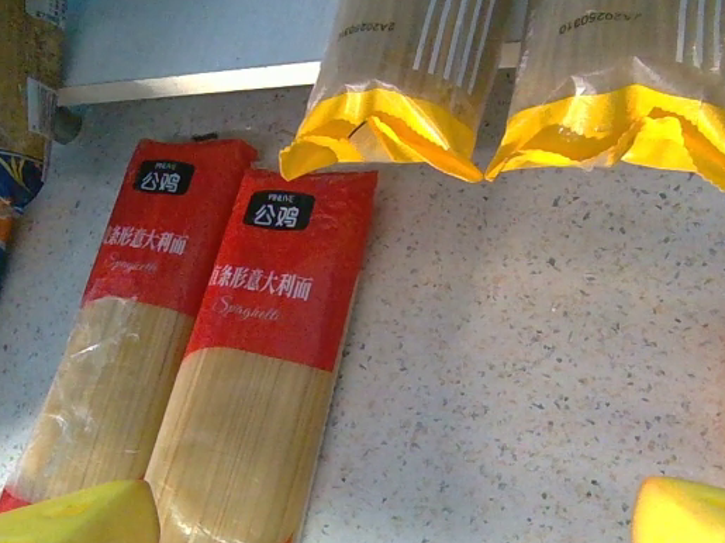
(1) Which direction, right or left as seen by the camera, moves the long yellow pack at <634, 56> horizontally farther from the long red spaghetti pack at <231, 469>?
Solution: right
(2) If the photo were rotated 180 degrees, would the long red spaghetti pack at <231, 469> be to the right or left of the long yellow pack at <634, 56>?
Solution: right
